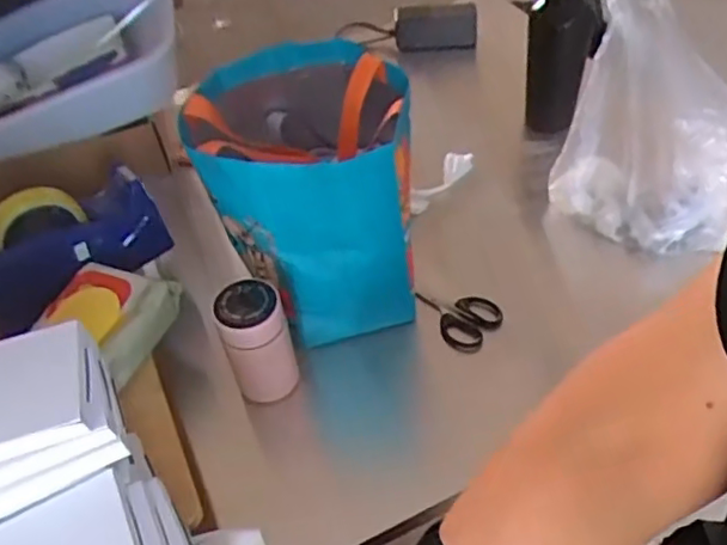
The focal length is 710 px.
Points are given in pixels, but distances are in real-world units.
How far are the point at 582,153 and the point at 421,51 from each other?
514 mm

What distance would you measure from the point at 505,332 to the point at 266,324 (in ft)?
0.924

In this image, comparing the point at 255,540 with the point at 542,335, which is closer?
the point at 255,540

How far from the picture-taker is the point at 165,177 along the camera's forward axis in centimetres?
92.8

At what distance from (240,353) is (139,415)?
0.391ft

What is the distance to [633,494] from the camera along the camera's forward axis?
338 millimetres

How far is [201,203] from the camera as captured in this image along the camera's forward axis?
96.1 cm

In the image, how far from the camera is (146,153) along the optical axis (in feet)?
2.971

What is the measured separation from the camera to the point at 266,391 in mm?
717

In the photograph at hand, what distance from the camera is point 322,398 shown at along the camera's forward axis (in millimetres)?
772

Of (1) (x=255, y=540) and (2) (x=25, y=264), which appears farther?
(2) (x=25, y=264)

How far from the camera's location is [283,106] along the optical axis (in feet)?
2.614

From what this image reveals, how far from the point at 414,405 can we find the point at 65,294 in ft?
1.276

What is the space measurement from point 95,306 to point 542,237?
524mm

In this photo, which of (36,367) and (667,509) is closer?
(667,509)

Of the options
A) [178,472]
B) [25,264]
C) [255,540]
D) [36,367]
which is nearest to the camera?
[36,367]

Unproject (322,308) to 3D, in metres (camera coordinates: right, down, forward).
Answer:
(-0.042, 0.038, 0.731)

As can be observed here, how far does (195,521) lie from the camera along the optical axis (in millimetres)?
606

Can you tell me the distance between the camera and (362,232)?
66.8cm

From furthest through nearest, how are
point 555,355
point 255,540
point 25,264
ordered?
point 555,355 > point 25,264 > point 255,540

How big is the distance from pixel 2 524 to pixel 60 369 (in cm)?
10.8

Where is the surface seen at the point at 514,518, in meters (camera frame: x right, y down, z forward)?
(0.074, 0.120, 0.348)

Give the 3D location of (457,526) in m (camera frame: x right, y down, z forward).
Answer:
(0.048, 0.130, 0.363)
